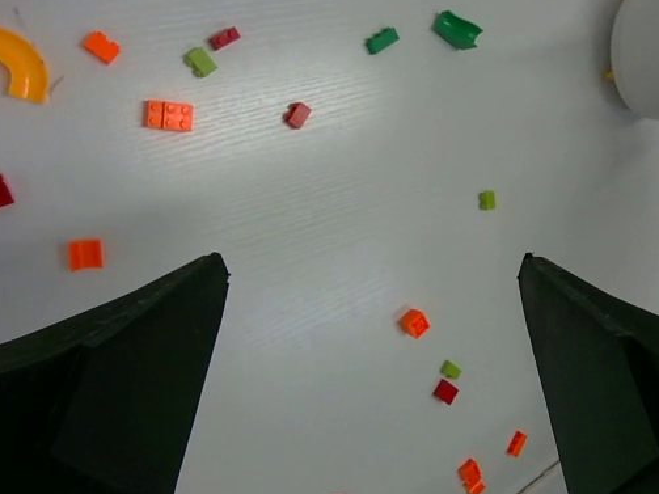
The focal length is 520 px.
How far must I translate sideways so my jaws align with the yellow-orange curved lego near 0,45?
Left: 19.0cm
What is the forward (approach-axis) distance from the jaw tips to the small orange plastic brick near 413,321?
11.0cm
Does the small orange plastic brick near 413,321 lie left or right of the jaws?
Right
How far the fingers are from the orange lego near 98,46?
22.7cm
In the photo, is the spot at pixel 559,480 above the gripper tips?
No
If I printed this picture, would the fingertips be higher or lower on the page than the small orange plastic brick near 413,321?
Higher
